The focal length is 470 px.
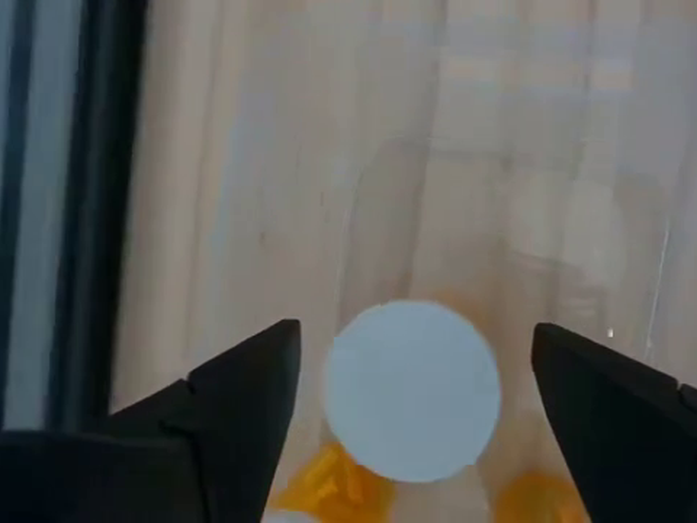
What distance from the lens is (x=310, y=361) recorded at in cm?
18.7

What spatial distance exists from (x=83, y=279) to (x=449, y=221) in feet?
0.503

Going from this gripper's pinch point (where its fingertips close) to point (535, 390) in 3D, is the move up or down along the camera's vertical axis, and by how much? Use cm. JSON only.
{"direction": "down", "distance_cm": 2.7}

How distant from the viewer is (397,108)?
17.8cm

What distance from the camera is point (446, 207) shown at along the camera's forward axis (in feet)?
0.571

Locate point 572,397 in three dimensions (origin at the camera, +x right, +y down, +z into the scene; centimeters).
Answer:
(4.2, 2.6, 8.5)

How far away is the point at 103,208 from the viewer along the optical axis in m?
0.205

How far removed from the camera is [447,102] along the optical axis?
173 mm

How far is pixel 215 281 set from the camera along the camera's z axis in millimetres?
197

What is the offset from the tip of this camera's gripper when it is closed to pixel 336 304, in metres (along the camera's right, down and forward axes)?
(-0.023, -0.004, 0.077)

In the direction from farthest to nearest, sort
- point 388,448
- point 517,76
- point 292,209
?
point 292,209, point 517,76, point 388,448

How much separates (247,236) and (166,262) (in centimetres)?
3.8

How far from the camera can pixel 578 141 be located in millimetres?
162

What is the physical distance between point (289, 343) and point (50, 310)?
0.528ft

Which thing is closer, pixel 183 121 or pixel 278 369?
pixel 278 369

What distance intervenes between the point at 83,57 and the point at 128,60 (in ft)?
0.061

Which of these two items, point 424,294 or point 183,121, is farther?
point 183,121

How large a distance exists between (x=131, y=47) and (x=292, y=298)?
12.5cm

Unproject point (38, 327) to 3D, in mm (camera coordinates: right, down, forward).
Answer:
(-132, 28, 209)

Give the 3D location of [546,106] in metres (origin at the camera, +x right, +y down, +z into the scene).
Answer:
(0.072, -0.056, 0.165)

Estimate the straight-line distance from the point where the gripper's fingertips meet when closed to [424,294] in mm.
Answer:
69

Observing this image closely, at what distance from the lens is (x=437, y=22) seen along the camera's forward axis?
174 millimetres

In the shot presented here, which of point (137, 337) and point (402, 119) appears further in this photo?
point (137, 337)

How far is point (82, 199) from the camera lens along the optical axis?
20.5cm

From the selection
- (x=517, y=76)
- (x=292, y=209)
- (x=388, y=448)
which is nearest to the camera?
(x=388, y=448)

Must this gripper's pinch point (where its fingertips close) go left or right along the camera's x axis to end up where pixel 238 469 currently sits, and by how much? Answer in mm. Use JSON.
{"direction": "left", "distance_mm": 35}

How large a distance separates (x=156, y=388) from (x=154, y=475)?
0.168m
